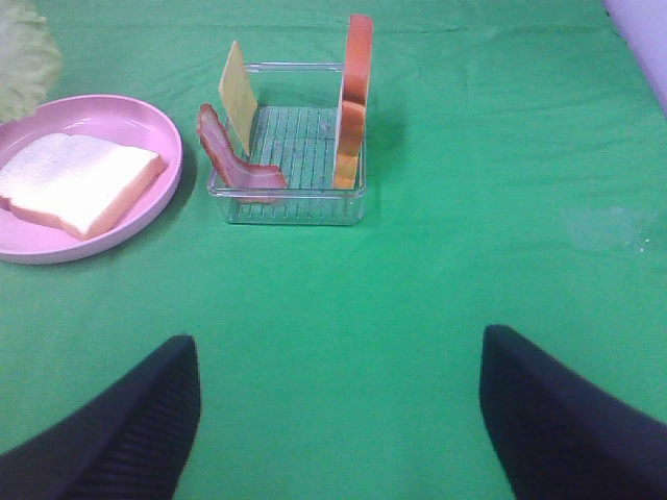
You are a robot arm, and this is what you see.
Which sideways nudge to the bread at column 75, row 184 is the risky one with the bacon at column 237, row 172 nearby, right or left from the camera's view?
Right.
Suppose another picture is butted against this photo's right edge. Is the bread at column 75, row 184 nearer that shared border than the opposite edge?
No.
